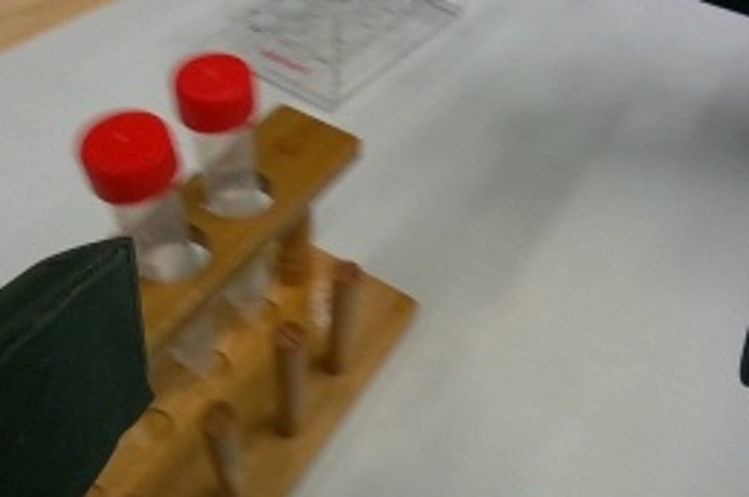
- Would the red cap located at 215,102 be cut away before the middle if you cropped the photo bit by bit from its left side?
A. yes B. no
- A
- To tow the red cap located at 215,102 further from the centre of the photo, which side of it should the rope be tied to, right or left?
A. left B. right
- A
